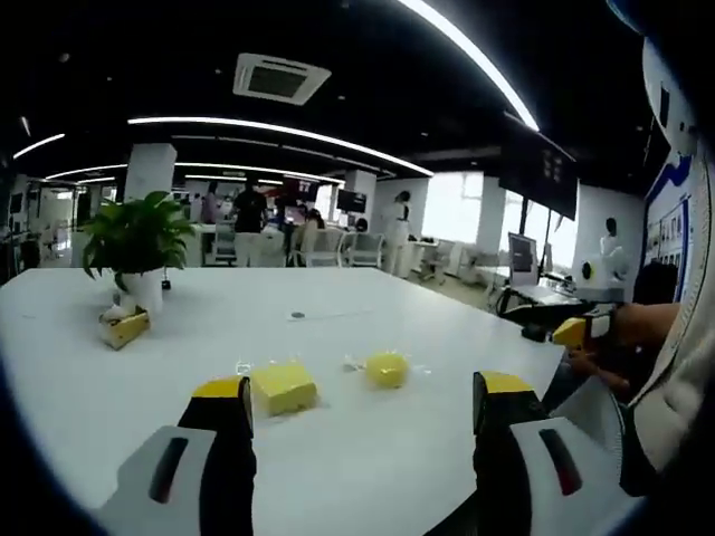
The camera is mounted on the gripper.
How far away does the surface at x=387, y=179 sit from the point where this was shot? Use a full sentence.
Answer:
The z-distance from the camera to the surface at x=387, y=179 is 6.39 metres.
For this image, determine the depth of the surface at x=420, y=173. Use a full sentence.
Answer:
Looking through the camera, the surface at x=420, y=173 is about 5.69 metres away.
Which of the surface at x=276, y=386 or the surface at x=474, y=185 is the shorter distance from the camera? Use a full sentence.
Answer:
The surface at x=276, y=386 and the surface at x=474, y=185 differ in depth, and the closer of them is the surface at x=276, y=386.
